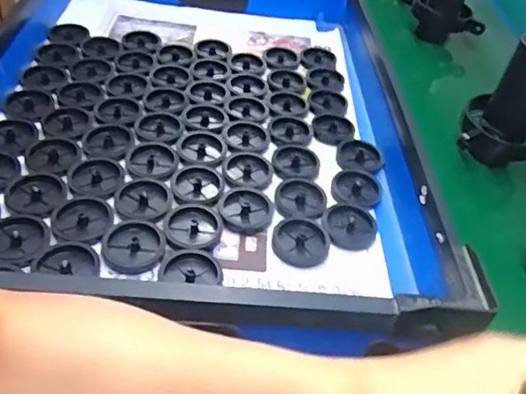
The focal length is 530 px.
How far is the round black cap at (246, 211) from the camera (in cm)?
52.2
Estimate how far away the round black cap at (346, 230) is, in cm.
51.3
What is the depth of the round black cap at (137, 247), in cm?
47.0
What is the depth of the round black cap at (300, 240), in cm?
49.2
